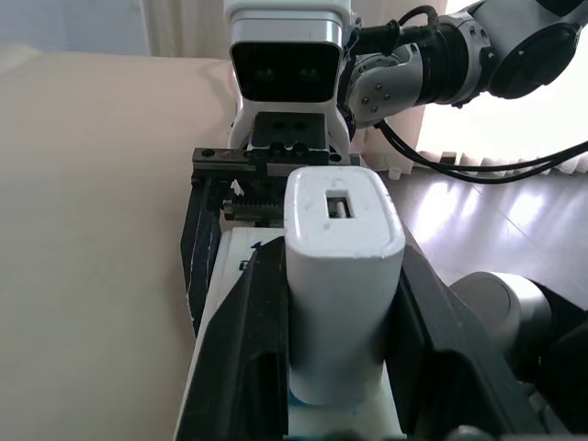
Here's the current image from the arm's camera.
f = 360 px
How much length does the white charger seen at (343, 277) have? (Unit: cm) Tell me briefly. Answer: Estimated 5.5 centimeters.
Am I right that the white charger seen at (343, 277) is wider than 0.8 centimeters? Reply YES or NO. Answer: YES.
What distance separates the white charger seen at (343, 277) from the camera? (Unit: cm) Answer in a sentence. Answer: It's about 6.5 centimeters away.
